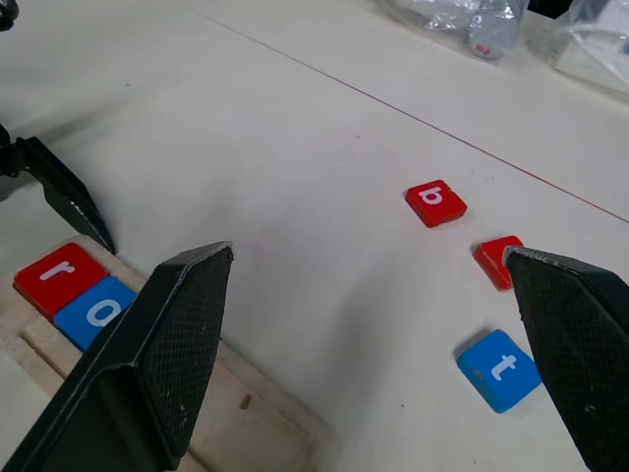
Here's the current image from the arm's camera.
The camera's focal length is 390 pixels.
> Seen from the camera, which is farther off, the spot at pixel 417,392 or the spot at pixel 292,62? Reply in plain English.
The spot at pixel 292,62, I'd say.
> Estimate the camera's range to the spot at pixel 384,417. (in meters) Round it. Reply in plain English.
The spot at pixel 384,417 sits about 0.18 m away.
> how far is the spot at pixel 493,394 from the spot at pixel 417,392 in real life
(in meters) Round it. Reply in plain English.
Around 0.04 m.
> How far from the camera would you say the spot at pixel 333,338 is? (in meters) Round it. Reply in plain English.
Depth: 0.21 m.
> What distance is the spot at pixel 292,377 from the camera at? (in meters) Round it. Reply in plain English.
Looks like 0.19 m.
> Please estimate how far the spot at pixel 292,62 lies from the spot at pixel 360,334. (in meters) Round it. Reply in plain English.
It comes to 0.29 m.
